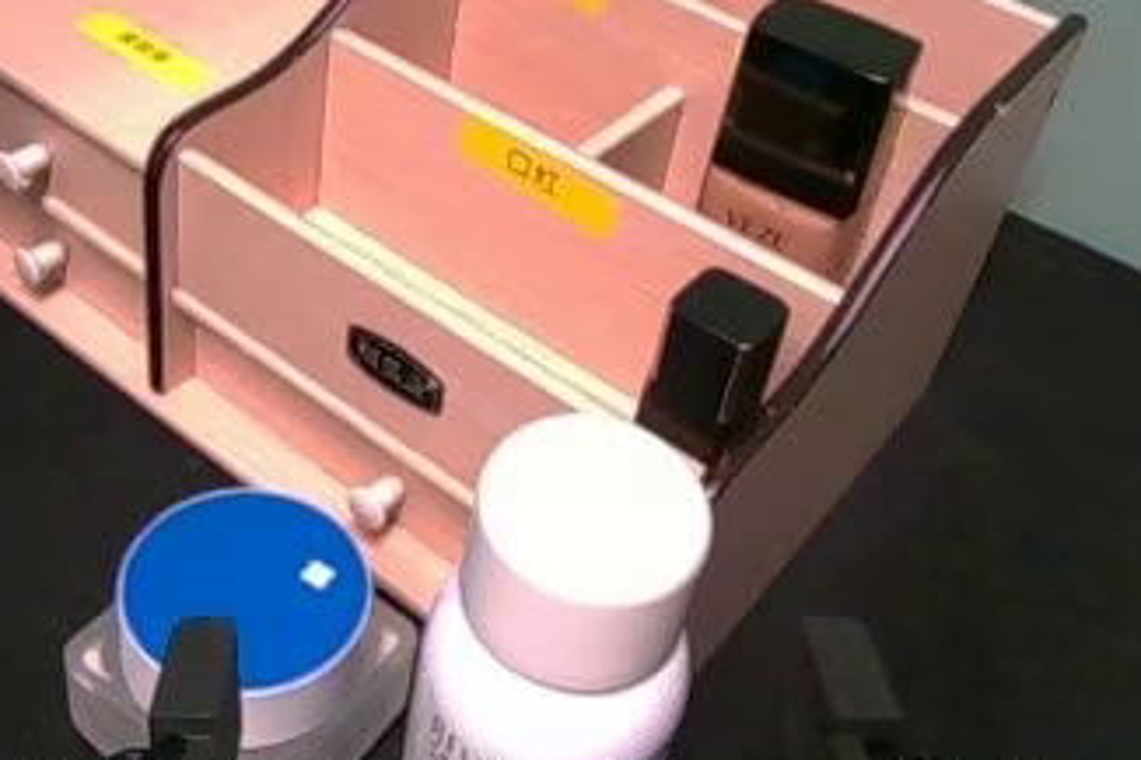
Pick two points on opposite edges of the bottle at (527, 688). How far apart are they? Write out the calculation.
True size ≈ 4.1 cm
Endpoints: (417, 670), (679, 714)
Size in pixels = √((679 - 417)² + (714 - 670)²) = 266 px
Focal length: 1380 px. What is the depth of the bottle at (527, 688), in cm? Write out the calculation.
Distance from the camera = focal length · true size / size in pixels = 1380 · 4.1 / 266 = 21.3 cm
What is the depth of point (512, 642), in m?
0.199
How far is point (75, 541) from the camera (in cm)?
36.1
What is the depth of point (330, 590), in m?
0.293
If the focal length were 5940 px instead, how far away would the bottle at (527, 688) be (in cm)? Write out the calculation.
Distance from the camera = focal length · true size / size in pixels = 5940 · 4.1 / 266 = 91.6 cm
